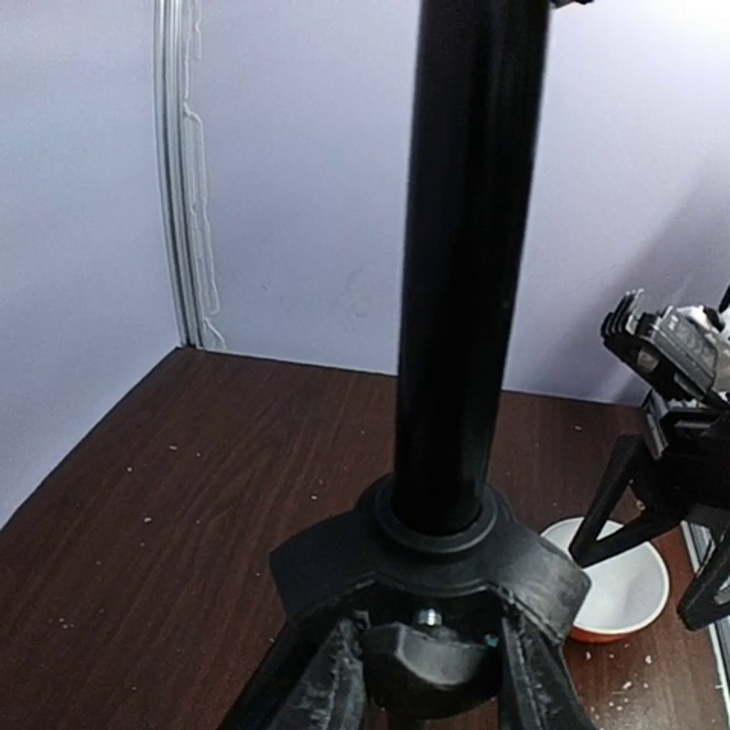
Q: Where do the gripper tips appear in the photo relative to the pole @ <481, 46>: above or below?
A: Below
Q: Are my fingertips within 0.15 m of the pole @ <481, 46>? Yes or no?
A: Yes
